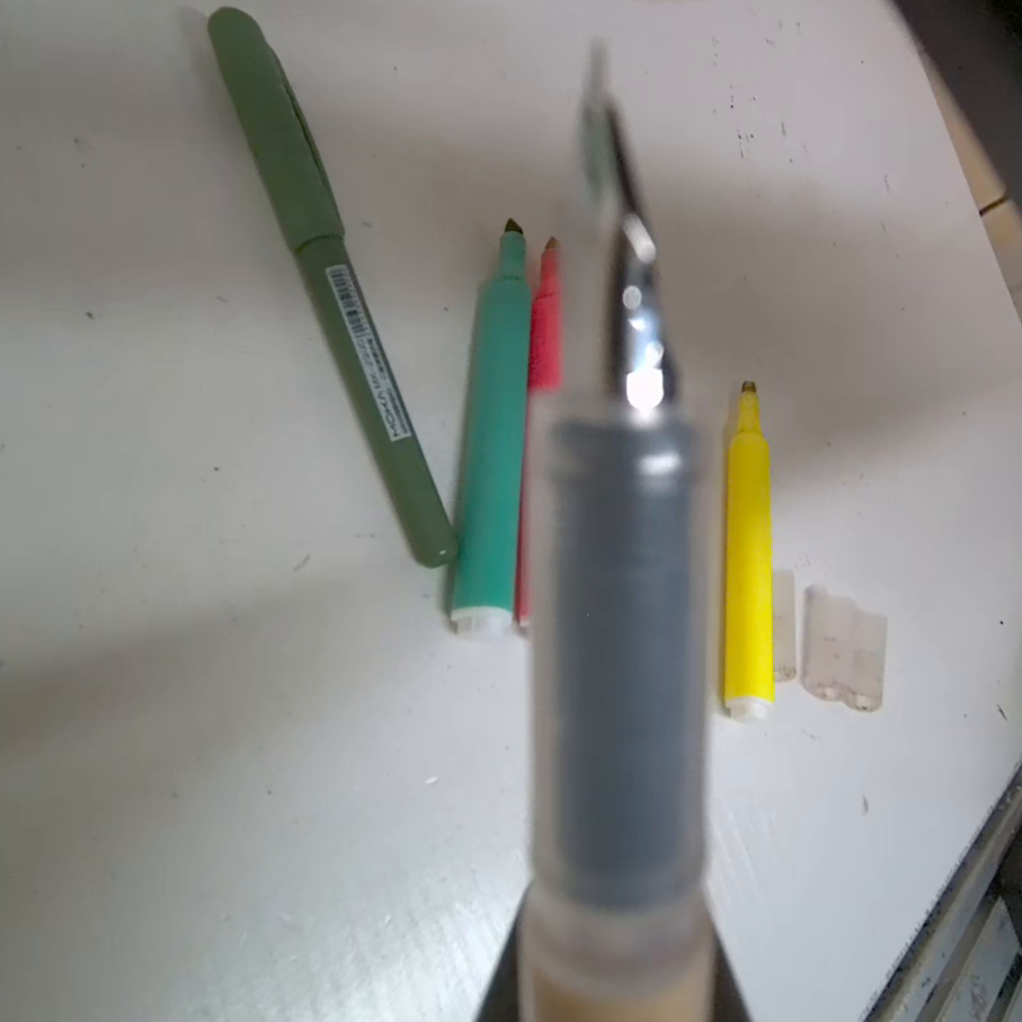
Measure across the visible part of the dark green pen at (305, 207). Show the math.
Real span ≈ 13.7 cm
Edge pixels: (229, 7), (442, 563)
Span in pixels = sqrt((442 - 229)^2 + (563 - 7)^2) = 595 px
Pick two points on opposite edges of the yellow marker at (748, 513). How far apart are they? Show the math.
Real span ≈ 11.8 cm
Edge pixels: (748, 382), (748, 718)
Span in pixels = 718 - 382 = 336 px
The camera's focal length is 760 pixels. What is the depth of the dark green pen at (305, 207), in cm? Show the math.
Depth = focal length * real span / span in pixels = 760 * 13.7 / 595 = 17.5 cm
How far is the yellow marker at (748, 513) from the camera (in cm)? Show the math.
Depth = focal length * real span / span in pixels = 760 * 11.8 / 336 = 26.7 cm
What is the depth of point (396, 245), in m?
0.208
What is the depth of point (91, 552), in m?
0.141
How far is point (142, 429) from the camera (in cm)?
15.3
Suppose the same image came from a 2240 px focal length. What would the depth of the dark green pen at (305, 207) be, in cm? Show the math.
Depth = focal length * real span / span in pixels = 2240 * 13.7 / 595 = 51.6 cm
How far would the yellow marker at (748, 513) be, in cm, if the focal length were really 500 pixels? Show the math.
Depth = focal length * real span / span in pixels = 500 * 11.8 / 336 = 17.6 cm
